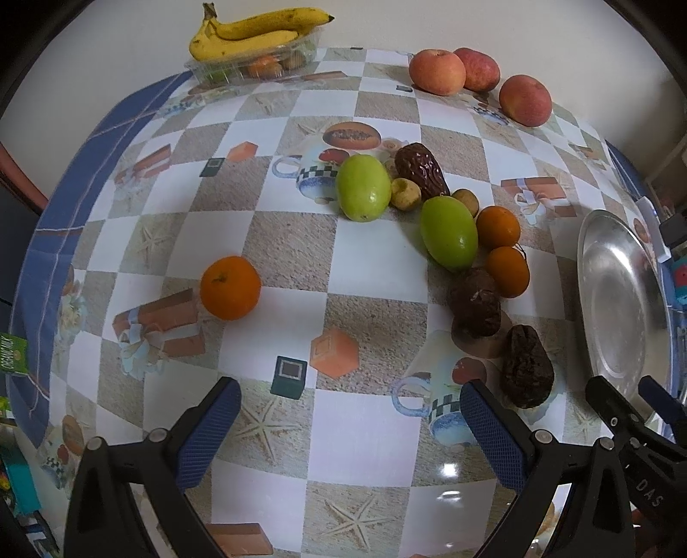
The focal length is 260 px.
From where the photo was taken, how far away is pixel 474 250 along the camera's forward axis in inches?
6.14

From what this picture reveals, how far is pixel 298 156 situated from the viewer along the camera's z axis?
0.20 metres

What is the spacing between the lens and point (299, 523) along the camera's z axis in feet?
0.42

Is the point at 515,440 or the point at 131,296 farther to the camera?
the point at 131,296

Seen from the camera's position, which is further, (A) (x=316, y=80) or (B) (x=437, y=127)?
(A) (x=316, y=80)

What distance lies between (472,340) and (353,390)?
86mm

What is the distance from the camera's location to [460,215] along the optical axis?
151mm

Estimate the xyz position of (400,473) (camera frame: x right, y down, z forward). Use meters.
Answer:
(0.033, 0.107, 0.138)

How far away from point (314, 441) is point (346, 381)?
0.04 metres

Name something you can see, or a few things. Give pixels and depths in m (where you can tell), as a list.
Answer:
- single small orange (230,287): 0.140 m
- clear plastic tray (201,69)

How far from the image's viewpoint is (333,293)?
17.0 cm

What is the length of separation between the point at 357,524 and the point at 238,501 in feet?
0.27

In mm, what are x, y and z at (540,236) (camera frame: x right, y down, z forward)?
(176, -60, 188)

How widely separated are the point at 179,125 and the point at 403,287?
0.33 meters

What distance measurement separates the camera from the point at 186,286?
170mm

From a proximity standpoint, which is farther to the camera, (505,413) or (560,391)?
(560,391)

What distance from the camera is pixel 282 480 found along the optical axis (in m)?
0.14

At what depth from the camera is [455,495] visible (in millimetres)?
133
